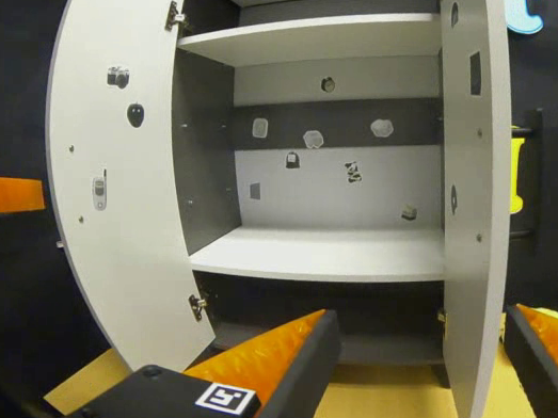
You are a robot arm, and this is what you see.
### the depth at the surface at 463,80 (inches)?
11.1 in

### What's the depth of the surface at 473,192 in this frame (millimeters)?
275 mm

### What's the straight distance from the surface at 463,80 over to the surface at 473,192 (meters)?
0.134 m

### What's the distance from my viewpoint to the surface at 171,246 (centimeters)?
62.7 cm

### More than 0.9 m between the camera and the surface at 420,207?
No

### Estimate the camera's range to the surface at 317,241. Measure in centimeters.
74.8 cm

